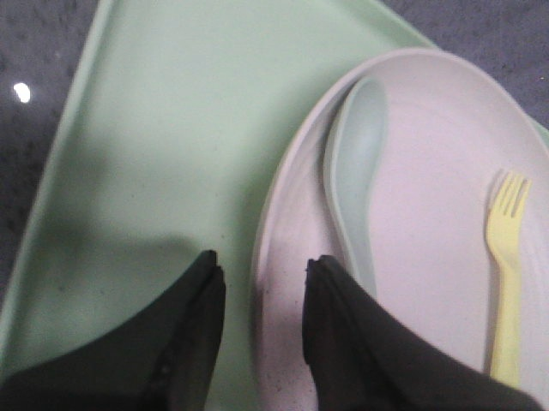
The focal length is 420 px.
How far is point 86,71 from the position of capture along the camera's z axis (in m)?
0.137

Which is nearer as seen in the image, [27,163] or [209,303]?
[209,303]

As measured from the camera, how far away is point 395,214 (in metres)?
0.204

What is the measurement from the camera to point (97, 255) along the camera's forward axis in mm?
130

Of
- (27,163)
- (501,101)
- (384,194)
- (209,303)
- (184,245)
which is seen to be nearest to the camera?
(209,303)

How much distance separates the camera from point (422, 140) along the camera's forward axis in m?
0.223

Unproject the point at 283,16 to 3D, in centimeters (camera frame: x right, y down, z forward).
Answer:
(0.4, -7.6, 18.9)

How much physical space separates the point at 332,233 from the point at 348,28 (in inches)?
4.17

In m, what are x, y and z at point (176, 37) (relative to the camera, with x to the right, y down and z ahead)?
(-0.037, -0.056, 0.157)

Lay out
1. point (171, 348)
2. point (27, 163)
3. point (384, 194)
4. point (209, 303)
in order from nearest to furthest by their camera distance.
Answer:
point (171, 348), point (209, 303), point (27, 163), point (384, 194)

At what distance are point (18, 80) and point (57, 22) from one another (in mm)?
24

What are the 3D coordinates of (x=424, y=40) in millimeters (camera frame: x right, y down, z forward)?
(84, -83, 240)

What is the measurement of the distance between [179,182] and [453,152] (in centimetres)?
15.8

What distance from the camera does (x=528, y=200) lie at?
9.76 inches

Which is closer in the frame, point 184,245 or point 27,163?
point 27,163

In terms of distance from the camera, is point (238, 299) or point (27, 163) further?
point (238, 299)

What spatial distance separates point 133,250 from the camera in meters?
0.136

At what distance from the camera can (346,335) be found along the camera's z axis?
3.39 inches

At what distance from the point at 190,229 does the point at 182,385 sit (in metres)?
0.075

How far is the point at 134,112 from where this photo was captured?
0.144 m

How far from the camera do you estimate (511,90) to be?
1.000 ft
